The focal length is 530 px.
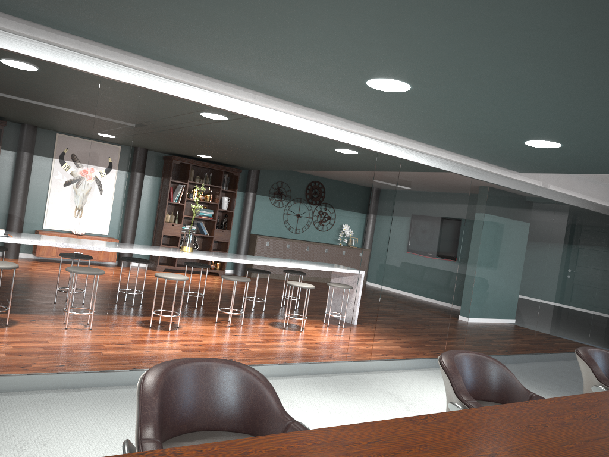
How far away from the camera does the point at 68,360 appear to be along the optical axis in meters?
3.18

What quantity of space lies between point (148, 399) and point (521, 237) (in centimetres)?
521

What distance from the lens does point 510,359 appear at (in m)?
5.81

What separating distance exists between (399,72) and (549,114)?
1.01m

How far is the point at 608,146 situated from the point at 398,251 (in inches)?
71.1

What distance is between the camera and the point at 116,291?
658 cm

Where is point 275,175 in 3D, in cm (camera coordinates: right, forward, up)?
(-59, 1071, 107)

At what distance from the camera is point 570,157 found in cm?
421

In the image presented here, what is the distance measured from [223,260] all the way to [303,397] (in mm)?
2256

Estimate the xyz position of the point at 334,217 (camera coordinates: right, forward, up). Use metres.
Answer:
(0.67, 11.68, 0.24)

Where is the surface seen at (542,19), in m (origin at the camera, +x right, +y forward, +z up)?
(0.84, 1.86, 0.73)

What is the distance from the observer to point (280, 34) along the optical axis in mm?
2410

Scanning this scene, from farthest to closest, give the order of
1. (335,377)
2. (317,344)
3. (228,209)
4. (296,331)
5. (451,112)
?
1. (228,209)
2. (296,331)
3. (317,344)
4. (335,377)
5. (451,112)

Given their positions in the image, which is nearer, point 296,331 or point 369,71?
point 369,71

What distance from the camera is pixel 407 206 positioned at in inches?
185

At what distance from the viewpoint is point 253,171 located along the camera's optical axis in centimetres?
1015

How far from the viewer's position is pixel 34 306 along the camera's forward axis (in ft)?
9.97

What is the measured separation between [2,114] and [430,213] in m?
3.49

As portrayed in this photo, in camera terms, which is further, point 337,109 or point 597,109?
point 337,109

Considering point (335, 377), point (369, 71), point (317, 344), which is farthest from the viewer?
point (317, 344)

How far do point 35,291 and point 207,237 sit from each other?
668 cm

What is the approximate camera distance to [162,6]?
2.28 m

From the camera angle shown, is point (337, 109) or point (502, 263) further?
point (502, 263)
